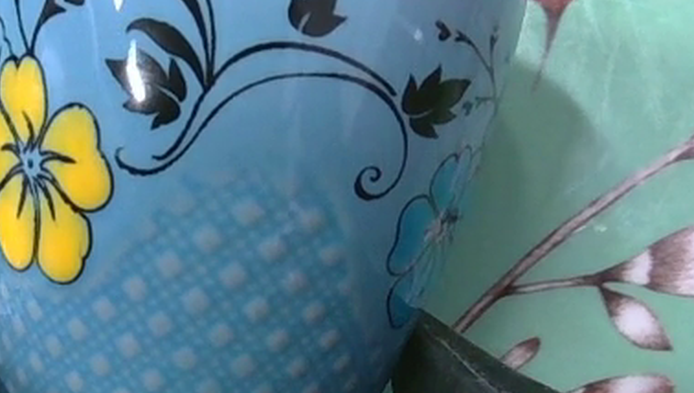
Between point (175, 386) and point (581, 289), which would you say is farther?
point (581, 289)

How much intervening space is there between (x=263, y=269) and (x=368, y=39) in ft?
0.099

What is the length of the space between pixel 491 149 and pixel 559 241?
0.071ft

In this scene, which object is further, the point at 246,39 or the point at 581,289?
the point at 581,289

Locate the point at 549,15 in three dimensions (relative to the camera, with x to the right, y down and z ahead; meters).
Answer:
(0.037, -0.034, 0.163)

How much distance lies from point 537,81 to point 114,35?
96 mm

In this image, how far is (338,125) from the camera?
0.095 metres

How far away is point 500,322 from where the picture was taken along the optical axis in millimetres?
159

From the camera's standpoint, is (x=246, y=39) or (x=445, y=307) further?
(x=445, y=307)

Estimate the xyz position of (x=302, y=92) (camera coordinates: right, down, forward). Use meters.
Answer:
(-0.006, -0.012, 0.093)

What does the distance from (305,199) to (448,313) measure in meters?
0.072

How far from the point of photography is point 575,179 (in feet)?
0.518

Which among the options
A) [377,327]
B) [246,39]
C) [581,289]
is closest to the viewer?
[246,39]

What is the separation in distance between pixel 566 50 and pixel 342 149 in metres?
0.079

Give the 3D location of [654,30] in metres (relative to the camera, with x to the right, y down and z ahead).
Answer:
(0.054, -0.030, 0.157)

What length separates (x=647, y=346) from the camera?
15.1 centimetres

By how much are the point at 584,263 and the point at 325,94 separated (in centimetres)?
8.1

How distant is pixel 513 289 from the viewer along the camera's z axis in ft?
0.521

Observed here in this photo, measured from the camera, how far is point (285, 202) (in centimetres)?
9.7

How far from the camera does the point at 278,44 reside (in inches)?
3.55

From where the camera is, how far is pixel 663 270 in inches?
5.97

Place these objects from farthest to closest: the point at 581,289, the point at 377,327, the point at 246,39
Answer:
1. the point at 581,289
2. the point at 377,327
3. the point at 246,39

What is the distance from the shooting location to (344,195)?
0.100 meters
